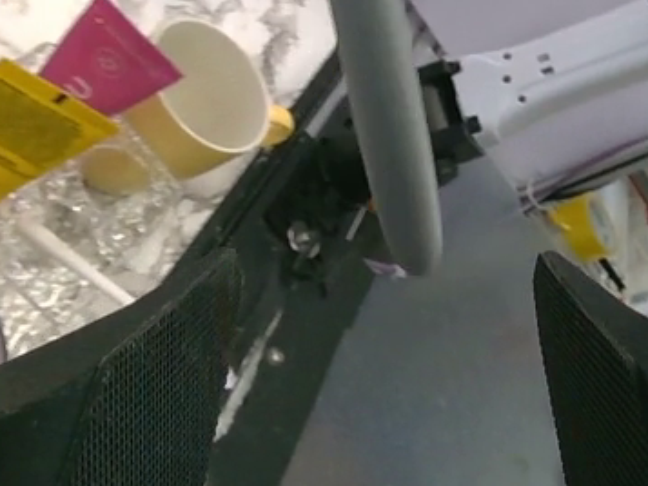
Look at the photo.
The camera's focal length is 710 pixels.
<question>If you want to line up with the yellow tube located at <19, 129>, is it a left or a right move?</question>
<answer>Left</answer>
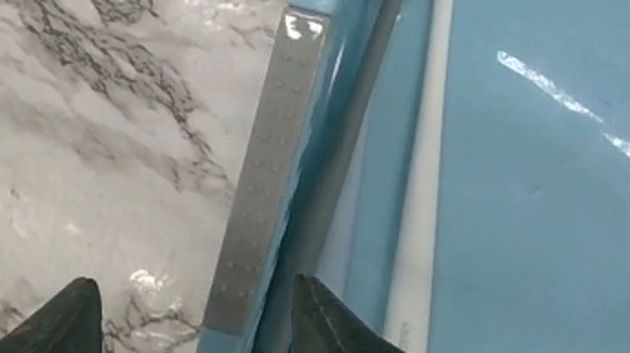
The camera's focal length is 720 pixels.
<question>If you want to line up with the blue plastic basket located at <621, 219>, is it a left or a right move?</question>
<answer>Right</answer>
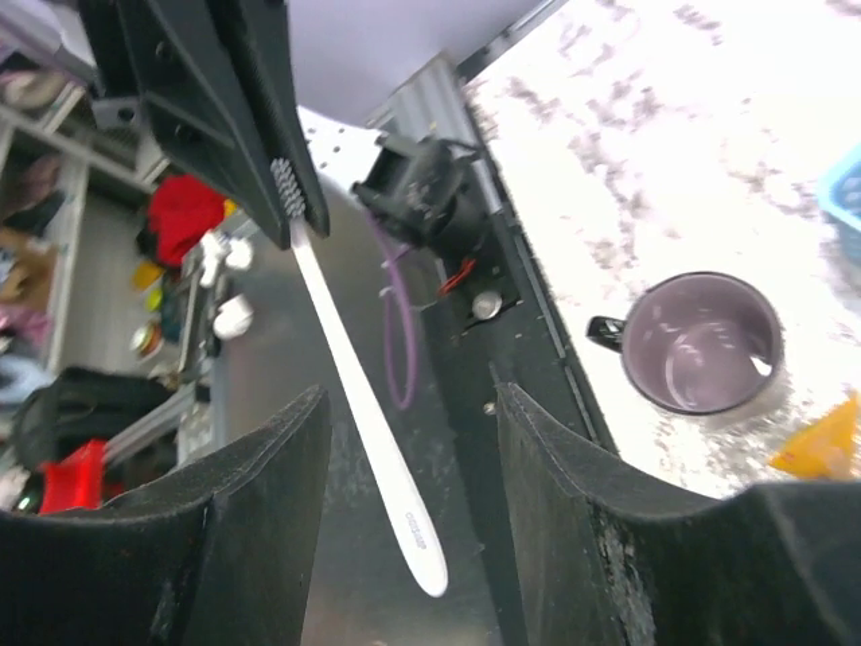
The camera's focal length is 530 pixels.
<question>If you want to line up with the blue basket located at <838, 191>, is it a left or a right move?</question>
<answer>Right</answer>
